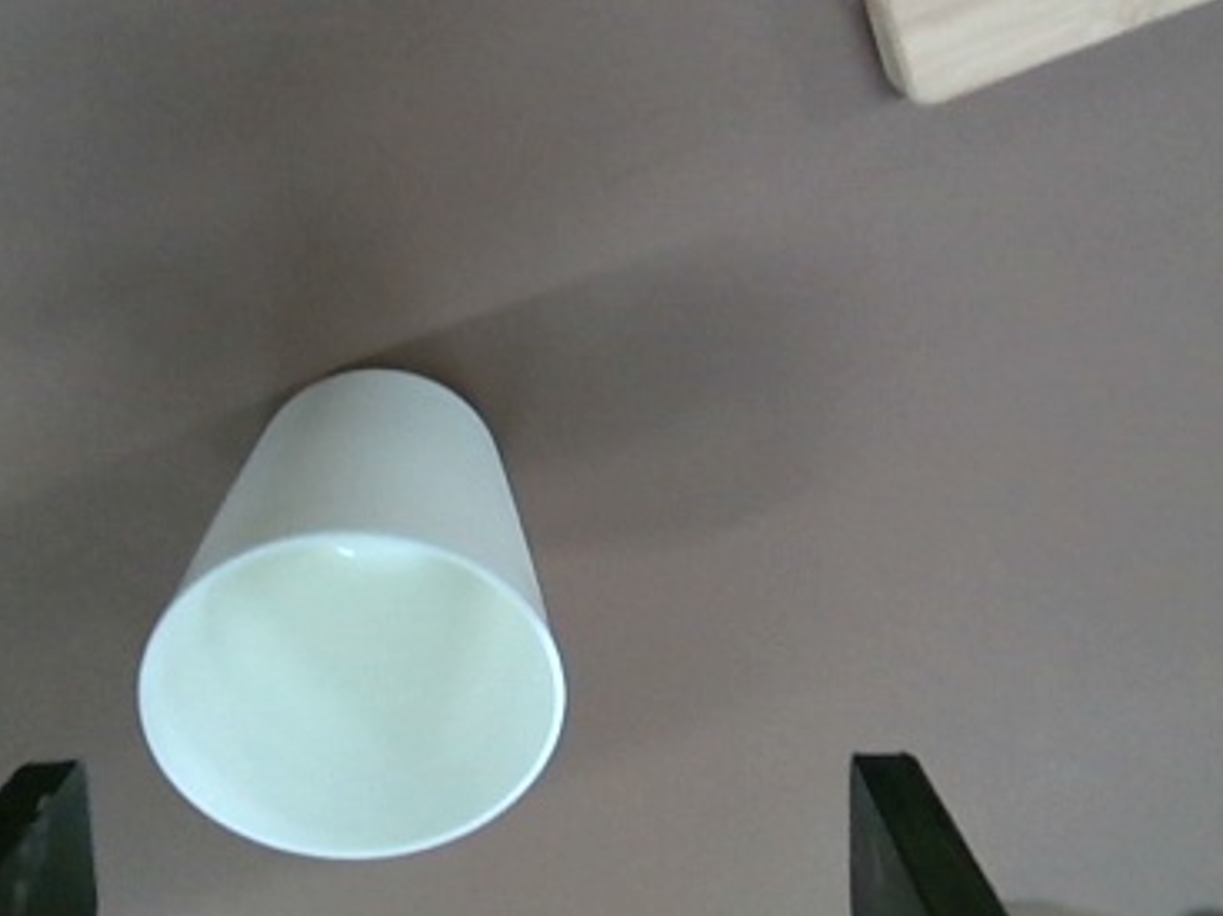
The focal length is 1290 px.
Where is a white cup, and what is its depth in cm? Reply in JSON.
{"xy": [351, 671], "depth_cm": 27.9}
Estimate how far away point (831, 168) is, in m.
0.282
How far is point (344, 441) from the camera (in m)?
0.256
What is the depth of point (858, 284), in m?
0.294
